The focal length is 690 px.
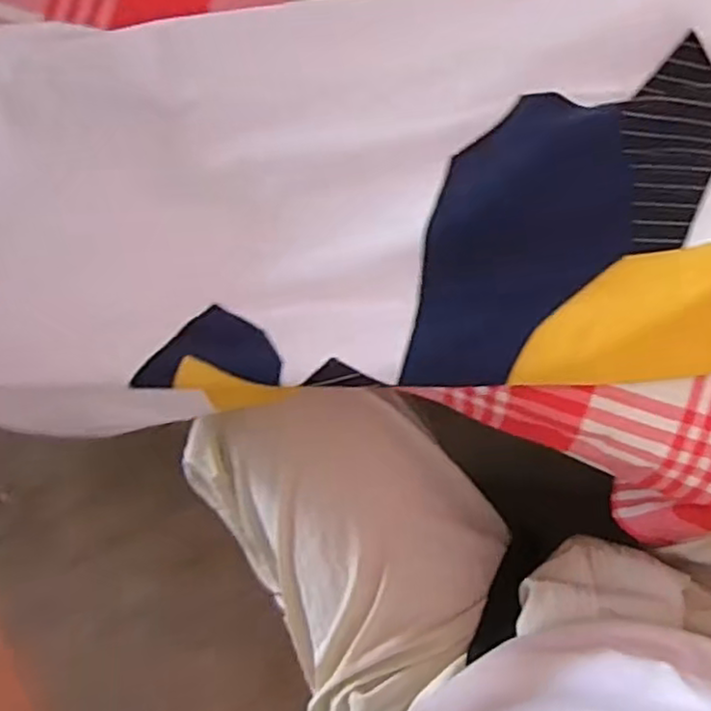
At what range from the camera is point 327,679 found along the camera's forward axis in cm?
50.5

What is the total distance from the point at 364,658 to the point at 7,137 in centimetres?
38.5

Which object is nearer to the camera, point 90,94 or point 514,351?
point 514,351

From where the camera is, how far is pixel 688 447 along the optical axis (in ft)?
1.218

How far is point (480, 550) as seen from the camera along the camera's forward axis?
1.748 ft

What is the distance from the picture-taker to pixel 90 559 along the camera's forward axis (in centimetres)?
96.5

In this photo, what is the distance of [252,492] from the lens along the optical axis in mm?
538

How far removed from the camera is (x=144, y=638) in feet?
3.160

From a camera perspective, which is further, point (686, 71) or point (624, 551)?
point (624, 551)

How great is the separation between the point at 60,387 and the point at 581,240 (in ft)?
1.039

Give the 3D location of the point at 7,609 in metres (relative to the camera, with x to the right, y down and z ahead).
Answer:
(-0.389, 0.305, 0.903)

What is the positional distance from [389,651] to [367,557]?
0.226ft

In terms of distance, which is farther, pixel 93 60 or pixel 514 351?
pixel 93 60

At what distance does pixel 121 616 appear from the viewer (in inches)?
37.80

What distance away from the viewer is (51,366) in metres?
0.457

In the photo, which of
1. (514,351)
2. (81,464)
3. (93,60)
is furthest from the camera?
(81,464)

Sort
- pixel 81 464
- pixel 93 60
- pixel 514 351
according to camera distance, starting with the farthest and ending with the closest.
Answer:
1. pixel 81 464
2. pixel 93 60
3. pixel 514 351

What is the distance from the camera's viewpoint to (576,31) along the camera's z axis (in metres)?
0.384

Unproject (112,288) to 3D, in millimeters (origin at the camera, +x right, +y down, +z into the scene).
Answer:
(-134, -35, 455)

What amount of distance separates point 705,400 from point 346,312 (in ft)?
0.700

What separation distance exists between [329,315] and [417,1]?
0.577 ft

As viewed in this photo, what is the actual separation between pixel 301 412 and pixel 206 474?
122 mm

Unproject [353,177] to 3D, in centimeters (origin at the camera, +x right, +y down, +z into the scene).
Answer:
(0.4, -9.9, 41.4)
